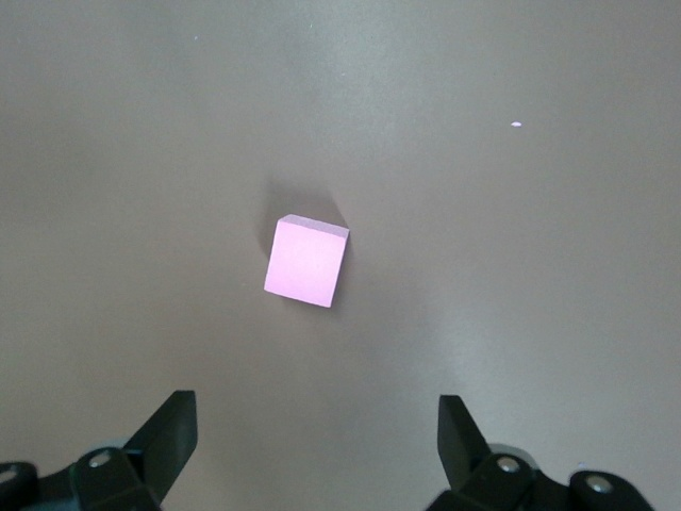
Where do I need to move, side to side and up and down, to be pointing at the pink-looking cube at pixel (309, 247)? Answer in inches. A rough figure will do. Return JSON. Use signs: + is left and down. -> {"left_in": 1, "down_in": -2}
How far is the pink-looking cube at pixel (309, 247) in front of your fingers, counting only the direction they point? Answer in inches. A rough figure will do. Return JSON. -> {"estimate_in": 7}
